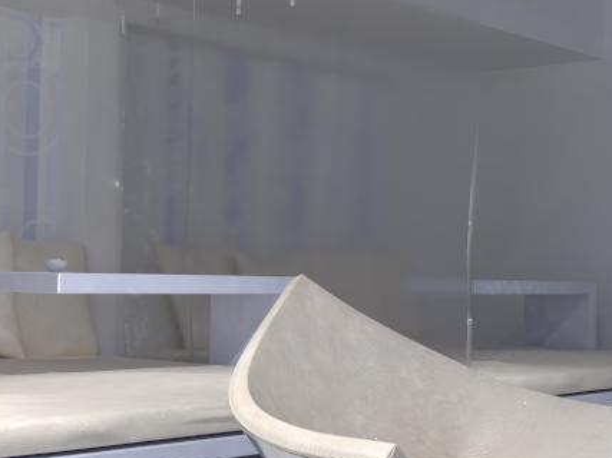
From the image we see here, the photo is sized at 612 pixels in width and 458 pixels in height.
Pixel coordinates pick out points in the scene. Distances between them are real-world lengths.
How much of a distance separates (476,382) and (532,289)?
3.14 metres

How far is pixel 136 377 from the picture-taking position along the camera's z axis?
4223 millimetres

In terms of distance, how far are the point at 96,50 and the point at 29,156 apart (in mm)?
551

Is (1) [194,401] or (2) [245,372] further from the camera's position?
(1) [194,401]

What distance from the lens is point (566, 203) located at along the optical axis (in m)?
7.13

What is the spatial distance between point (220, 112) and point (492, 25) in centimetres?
163

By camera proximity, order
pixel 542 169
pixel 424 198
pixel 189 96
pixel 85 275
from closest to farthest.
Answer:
pixel 85 275 → pixel 424 198 → pixel 189 96 → pixel 542 169

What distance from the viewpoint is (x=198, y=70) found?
213 inches

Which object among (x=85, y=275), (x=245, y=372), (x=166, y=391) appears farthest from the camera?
(x=85, y=275)

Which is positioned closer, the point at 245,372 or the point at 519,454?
the point at 245,372

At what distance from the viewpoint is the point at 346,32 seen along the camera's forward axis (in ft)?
16.0

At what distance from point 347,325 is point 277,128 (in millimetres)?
2224

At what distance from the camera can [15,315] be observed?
17.1ft

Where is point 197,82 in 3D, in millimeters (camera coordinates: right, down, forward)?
(-448, -613, 5427)

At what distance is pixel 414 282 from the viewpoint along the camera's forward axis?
4581 mm

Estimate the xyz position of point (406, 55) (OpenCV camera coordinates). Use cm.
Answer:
(37, -63, 463)

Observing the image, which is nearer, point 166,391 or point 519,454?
point 519,454

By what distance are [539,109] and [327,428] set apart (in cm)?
485

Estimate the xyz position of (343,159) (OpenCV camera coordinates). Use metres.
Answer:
(0.14, -0.26, 4.86)

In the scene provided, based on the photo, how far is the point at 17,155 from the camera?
5730 mm

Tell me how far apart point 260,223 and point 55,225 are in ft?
3.83

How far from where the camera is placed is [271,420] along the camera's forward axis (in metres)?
2.40

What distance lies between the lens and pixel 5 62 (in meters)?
5.69
